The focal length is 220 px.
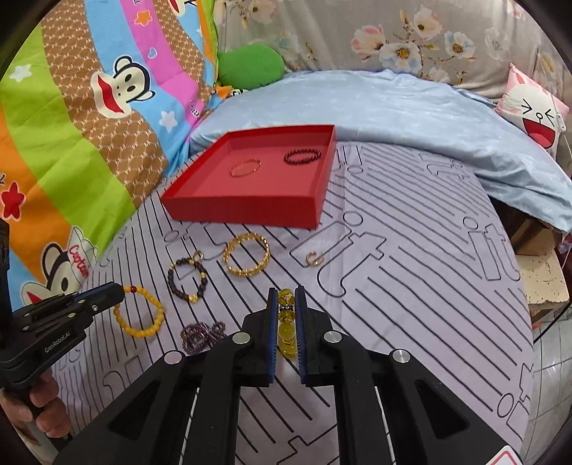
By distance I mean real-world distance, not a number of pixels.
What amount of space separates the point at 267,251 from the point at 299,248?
3.6cm

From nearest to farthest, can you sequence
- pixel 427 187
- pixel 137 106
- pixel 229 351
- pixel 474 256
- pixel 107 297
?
1. pixel 229 351
2. pixel 107 297
3. pixel 474 256
4. pixel 427 187
5. pixel 137 106

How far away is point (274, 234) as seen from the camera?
27.9 centimetres

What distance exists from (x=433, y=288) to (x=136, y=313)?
35.5cm

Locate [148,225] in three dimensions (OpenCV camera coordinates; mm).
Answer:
(-252, -29, 347)

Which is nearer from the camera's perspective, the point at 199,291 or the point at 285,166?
the point at 199,291

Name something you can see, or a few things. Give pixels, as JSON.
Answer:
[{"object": "amber bracelet", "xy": [139, 311]}]

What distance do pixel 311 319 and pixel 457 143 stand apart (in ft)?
1.624

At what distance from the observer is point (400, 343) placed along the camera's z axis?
0.165 metres

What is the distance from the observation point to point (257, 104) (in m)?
0.614

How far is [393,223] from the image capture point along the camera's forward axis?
0.258 metres

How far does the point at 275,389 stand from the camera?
0.160 m

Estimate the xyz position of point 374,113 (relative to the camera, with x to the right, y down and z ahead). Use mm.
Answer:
(215, -314, 450)

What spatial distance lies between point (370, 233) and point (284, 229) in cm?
10.7

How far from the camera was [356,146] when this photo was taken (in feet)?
1.321

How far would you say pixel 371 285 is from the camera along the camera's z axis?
8.25 inches

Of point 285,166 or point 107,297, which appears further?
point 285,166

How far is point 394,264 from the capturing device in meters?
0.219
